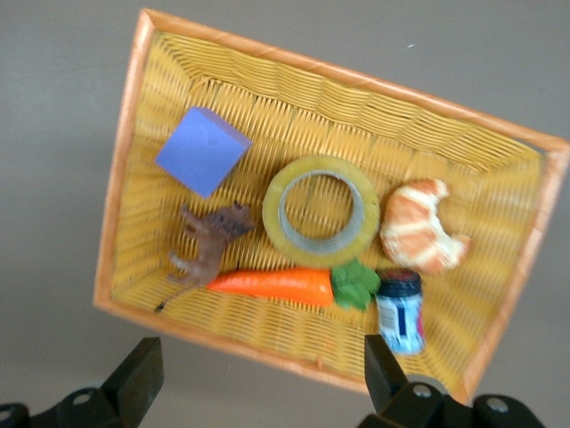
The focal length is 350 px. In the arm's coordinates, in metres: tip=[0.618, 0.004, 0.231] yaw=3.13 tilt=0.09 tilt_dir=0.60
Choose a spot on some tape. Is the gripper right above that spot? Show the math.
Tape: pixel (331, 251)
Where the gripper would land: (287, 245)
Error right in the picture ≈ 0.043 m
Error up in the picture ≈ -0.008 m
Picture right, in the arm's axes = (cos(yaw), sin(yaw)) = (cos(3.13), sin(3.13)) = (-1.000, 0.012)
Picture up, in the arm's axes = (-sin(yaw), cos(yaw)) = (-0.012, -1.000)
Move = error right · picture right + error up · picture up = 0.043 · (-1.000, 0.012) + (-0.008) · (-0.012, -1.000) = (-0.043, 0.009) m
Goal = tip + move = (0.618, 0.004) + (-0.043, 0.009) = (0.575, 0.013) m
Length of the move = √((-0.043)² + 0.009²) = 0.044 m
Lined up (within 0.02 m)? 0.044 ≥ 0.02, so no
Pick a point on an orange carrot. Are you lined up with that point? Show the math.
Orange carrot: pixel (307, 285)
Where the gripper would land: (287, 245)
Error right in the picture ≈ 0.020 m
Error up in the picture ≈ -0.047 m
Picture right, in the arm's axes = (cos(yaw), sin(yaw)) = (cos(3.13), sin(3.13)) = (-1.000, 0.012)
Picture up, in the arm's axes = (-sin(yaw), cos(yaw)) = (-0.012, -1.000)
Move = error right · picture right + error up · picture up = 0.020 · (-1.000, 0.012) + (-0.047) · (-0.012, -1.000) = (-0.019, 0.047) m
Goal = tip + move = (0.618, 0.004) + (-0.019, 0.047) = (0.599, 0.051) m
Length of the move = √((-0.019)² + 0.047²) = 0.051 m
Lined up (within 0.02 m)? 0.051 ≥ 0.02, so no
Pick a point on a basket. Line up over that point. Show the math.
Basket: pixel (299, 106)
Where the gripper would land: (287, 245)
Error right in the picture ≈ 0.012 m
Error up in the picture ≈ 0.137 m
Picture right, in the arm's axes = (cos(yaw), sin(yaw)) = (cos(3.13), sin(3.13)) = (-1.000, 0.012)
Picture up, in the arm's axes = (-sin(yaw), cos(yaw)) = (-0.012, -1.000)
Move = error right · picture right + error up · picture up = 0.012 · (-1.000, 0.012) + 0.137 · (-0.012, -1.000) = (-0.014, -0.137) m
Goal = tip + move = (0.618, 0.004) + (-0.014, -0.137) = (0.604, -0.133) m
Length of the move = √((-0.014)² + (-0.137)²) = 0.138 m
Lined up before the move (within 0.02 m)? 0.138 ≥ 0.02, so no
